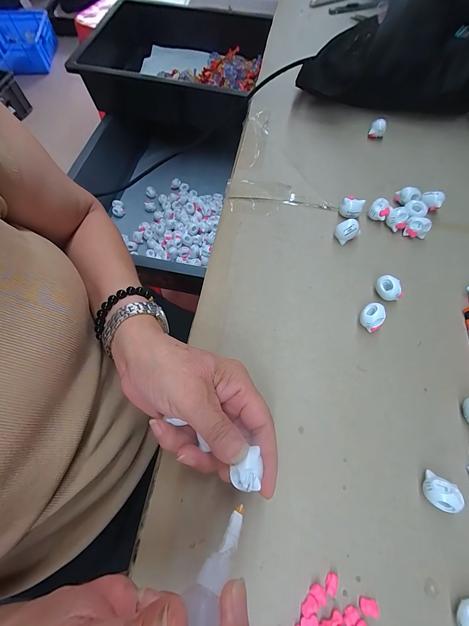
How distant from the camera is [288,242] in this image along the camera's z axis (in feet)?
1.00

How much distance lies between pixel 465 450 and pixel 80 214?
0.43 m

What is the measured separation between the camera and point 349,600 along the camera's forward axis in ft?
0.60

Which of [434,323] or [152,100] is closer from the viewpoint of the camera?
[434,323]

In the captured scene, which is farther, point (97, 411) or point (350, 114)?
point (350, 114)

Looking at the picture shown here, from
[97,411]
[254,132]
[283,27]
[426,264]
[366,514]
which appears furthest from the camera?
[283,27]

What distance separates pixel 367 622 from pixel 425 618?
0.04 meters

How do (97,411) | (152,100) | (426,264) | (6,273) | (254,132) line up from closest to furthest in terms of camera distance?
(6,273)
(97,411)
(426,264)
(254,132)
(152,100)

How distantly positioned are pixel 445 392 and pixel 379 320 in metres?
0.09

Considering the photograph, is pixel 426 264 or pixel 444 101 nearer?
pixel 426 264

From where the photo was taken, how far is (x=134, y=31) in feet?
2.17

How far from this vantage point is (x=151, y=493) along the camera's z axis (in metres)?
0.23

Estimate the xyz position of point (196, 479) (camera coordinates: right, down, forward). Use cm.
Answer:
(-3.0, 13.5, 21.8)

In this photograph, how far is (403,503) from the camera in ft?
0.68

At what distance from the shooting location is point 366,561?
0.19 meters

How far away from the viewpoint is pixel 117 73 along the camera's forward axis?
529 millimetres

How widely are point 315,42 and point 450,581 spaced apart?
92.8cm

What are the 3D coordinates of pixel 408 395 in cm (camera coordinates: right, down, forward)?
(16.0, 7.6, 23.9)

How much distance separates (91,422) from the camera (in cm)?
25.4

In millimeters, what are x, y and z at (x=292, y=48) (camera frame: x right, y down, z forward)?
(149, -669, 674)

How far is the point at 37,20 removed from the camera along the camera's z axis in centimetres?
154.8

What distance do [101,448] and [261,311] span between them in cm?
20.1

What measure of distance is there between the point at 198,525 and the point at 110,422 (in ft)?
0.41
